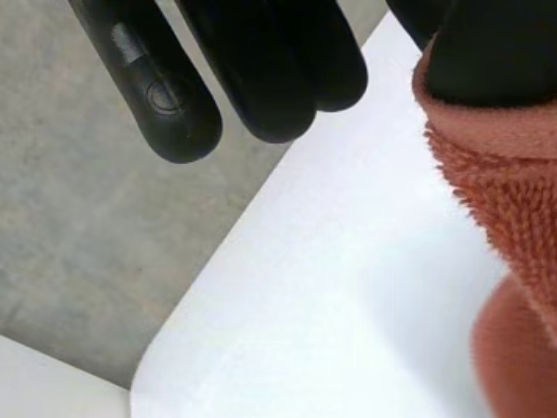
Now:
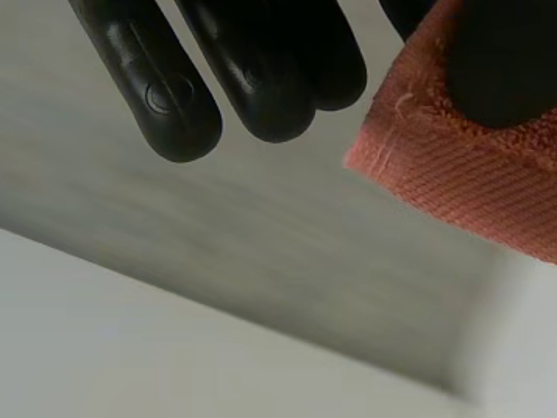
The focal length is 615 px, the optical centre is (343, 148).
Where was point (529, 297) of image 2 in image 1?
[197, 299]
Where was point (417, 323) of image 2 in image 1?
[91, 312]
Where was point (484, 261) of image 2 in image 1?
[167, 261]
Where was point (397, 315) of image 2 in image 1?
[71, 302]
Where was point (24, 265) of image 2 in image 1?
out of view
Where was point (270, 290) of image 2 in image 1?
out of view
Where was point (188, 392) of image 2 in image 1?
out of view
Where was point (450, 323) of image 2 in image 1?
[124, 315]
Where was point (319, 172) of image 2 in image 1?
[11, 150]
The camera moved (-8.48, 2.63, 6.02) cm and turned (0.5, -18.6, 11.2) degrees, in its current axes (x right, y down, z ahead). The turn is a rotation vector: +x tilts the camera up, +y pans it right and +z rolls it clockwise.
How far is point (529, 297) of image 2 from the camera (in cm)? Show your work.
In image 1: (197, 299)
Lens distortion: small
Without the rotation = (197, 299) rotated by (-0.5, 18.6, -11.2) degrees = (430, 308)
Shift in x = 430 − 529 = -99 px
Pixels from centre = 430 − 343 = 87 px
Depth = (focal length × move right − pixels from centre × move ahead) / shift = (615 × (-8.48) − 87 × 6.02) / (-99) = (-5215.2 − 523.74) / (-99) = -5738.94 / (-99) = 58.0 cm
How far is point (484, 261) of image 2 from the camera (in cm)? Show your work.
In image 1: (167, 261)
Lens distortion: small
Without the rotation = (167, 261) rotated by (-0.5, 18.6, -11.2) degrees = (395, 275)
Shift in x = 395 − 484 = -89 px
Pixels from centre = 395 − 343 = 52 px
Depth = (focal length × move right − pixels from centre × move ahead) / shift = (615 × (-8.48) − 52 × 6.02) / (-89) = (-5215.2 − 313.04) / (-89) = -5528.24 / (-89) = 62.1 cm
